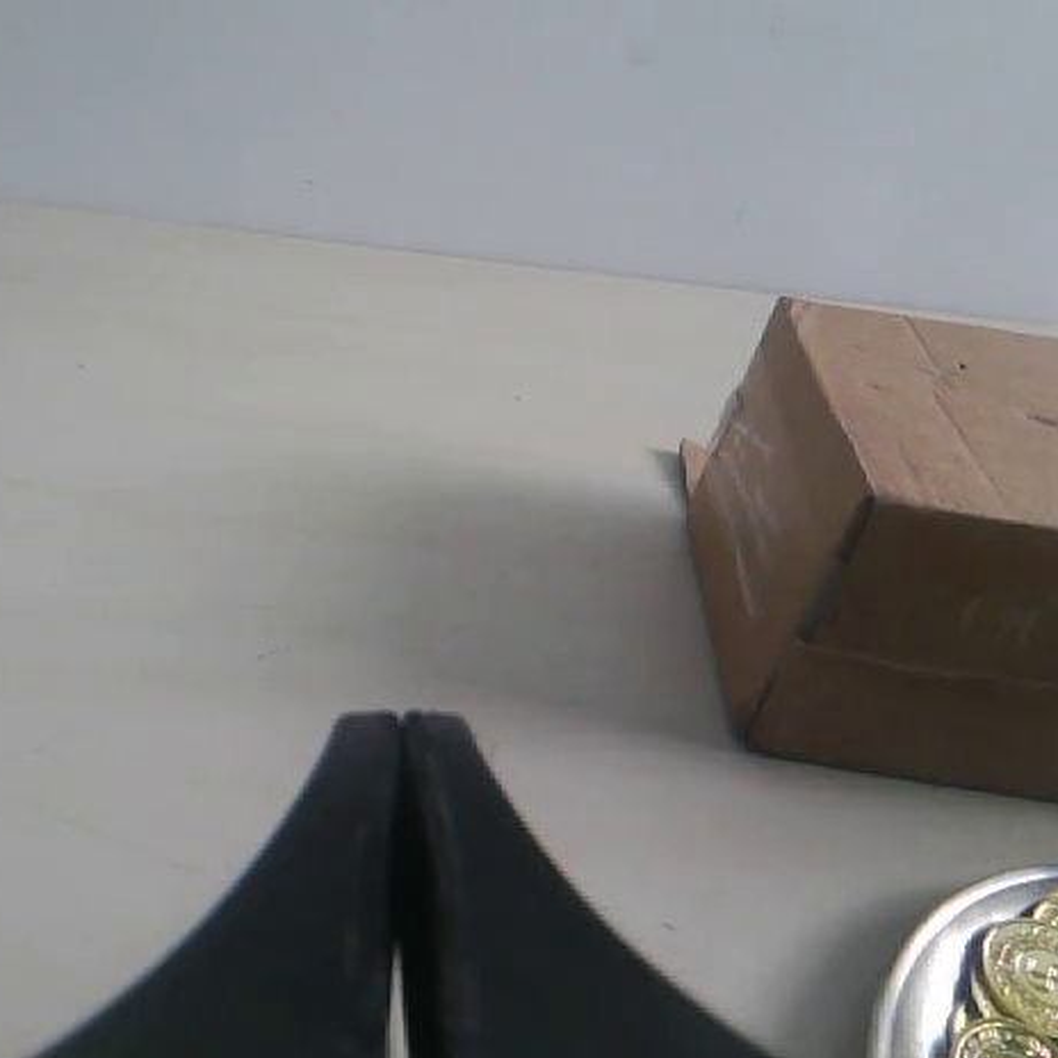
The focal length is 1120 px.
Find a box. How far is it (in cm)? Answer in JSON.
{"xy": [933, 568], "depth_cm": 31.9}
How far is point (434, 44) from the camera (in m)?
0.603
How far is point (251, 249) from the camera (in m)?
0.647
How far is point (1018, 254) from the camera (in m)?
0.677
